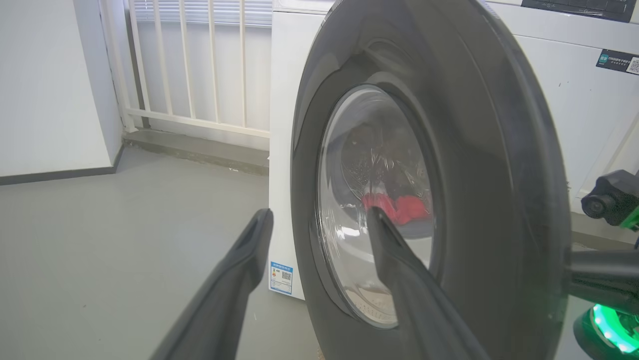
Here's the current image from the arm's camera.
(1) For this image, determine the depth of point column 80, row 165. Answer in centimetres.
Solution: approx. 118.5cm
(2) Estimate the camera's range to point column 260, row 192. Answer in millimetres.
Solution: approx. 1201mm
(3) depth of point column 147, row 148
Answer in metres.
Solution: approx. 1.478m
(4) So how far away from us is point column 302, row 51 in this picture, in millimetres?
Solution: approx. 417mm
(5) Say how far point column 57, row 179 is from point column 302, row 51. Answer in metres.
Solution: approx. 1.544m
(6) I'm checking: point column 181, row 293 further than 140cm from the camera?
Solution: no
